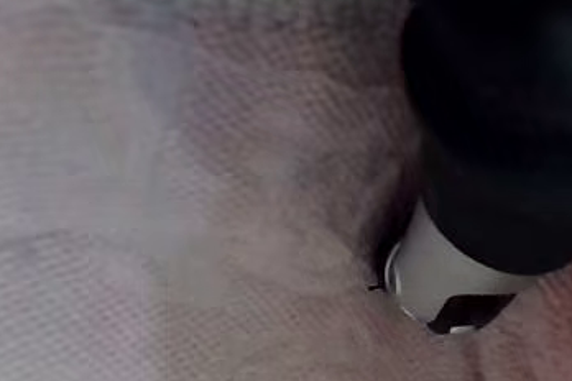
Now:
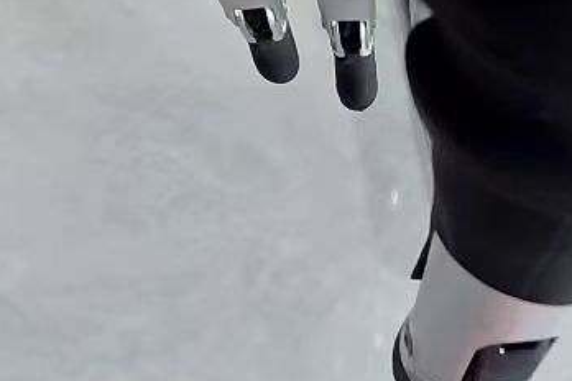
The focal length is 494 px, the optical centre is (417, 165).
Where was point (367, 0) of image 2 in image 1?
moved
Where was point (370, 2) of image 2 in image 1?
moved
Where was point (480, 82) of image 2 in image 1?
on the gripper
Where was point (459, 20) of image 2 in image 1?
on the gripper
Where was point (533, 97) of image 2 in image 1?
on the gripper
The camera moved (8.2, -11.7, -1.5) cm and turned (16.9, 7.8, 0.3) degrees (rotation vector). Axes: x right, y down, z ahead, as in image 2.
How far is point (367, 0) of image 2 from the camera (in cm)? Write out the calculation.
Match in image 1: it moved, so can't triangulate
Estimated depth ≈ 13.9 cm
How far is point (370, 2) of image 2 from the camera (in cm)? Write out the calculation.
Match in image 1: it moved, so can't triangulate
Estimated depth ≈ 14.2 cm
